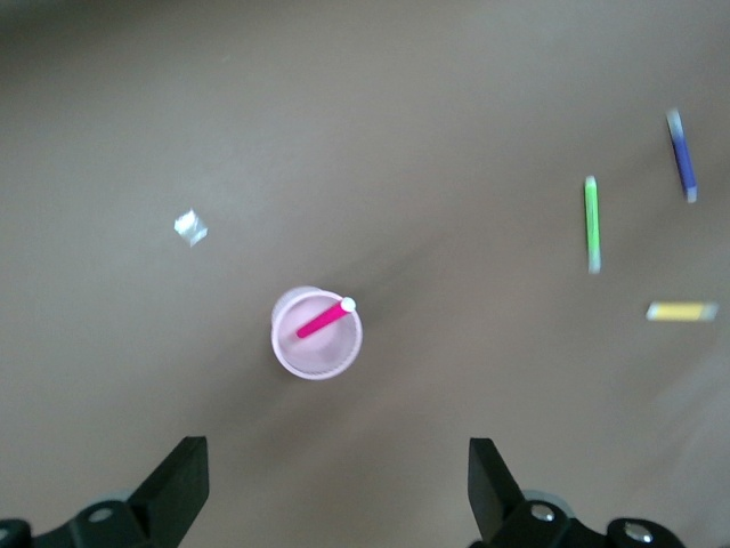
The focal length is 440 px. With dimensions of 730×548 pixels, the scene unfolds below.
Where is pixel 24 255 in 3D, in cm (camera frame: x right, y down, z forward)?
(-35.9, -2.5, 45.7)

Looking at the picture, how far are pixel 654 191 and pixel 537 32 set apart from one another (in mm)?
297

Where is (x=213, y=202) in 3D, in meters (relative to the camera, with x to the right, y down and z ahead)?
(-0.177, -0.087, 0.504)

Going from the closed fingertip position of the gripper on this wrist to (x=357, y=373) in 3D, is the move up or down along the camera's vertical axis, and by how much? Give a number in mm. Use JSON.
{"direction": "down", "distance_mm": 58}

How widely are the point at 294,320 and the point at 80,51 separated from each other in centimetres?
36.6

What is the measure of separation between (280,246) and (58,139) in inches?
9.97

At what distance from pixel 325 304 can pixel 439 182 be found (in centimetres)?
21.7

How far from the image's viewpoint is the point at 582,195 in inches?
25.05

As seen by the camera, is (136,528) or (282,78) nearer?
(136,528)

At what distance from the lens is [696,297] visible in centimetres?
70.4

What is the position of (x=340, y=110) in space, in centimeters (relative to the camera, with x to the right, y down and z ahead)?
(-3.4, -20.5, 53.7)

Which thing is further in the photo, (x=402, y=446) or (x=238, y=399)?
(x=402, y=446)

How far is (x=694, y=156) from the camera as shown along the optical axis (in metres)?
0.69

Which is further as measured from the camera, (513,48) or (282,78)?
(513,48)

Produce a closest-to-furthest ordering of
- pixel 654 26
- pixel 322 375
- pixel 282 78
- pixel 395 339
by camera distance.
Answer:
pixel 322 375, pixel 282 78, pixel 395 339, pixel 654 26

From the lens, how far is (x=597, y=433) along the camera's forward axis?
66.6 centimetres

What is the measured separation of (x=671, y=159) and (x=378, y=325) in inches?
20.84

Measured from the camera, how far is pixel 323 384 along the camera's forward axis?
0.55m

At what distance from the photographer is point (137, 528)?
0.328ft

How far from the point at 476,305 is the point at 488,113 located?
10.16 inches

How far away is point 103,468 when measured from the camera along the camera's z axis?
487 mm

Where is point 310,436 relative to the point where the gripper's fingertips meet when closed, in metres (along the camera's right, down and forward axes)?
(-0.061, 0.133, 0.384)

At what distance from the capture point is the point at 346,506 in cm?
56.5

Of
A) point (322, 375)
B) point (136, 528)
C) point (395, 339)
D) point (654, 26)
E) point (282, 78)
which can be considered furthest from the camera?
point (654, 26)

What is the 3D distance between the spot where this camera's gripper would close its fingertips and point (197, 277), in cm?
39.1

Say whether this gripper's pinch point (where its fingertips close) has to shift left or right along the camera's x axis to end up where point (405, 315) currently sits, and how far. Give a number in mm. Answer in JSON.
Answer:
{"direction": "right", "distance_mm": 58}

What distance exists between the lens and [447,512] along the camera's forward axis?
605 mm
